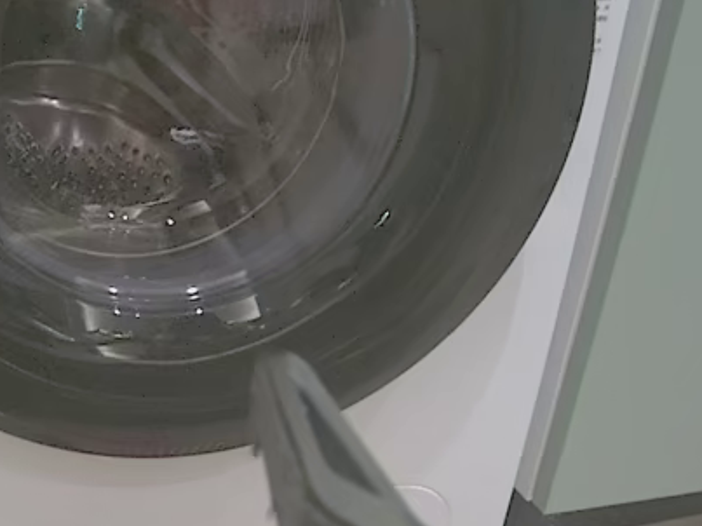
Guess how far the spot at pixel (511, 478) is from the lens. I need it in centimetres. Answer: Roughly 78.7 centimetres.
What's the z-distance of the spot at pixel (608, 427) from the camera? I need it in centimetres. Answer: I'd estimate 80.9 centimetres.
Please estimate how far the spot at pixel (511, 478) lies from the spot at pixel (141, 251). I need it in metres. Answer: 0.390 metres or so.
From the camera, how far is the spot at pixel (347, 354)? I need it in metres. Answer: The depth is 0.606 metres.
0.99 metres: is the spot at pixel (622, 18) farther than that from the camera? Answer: no
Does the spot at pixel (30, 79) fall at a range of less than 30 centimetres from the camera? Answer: no
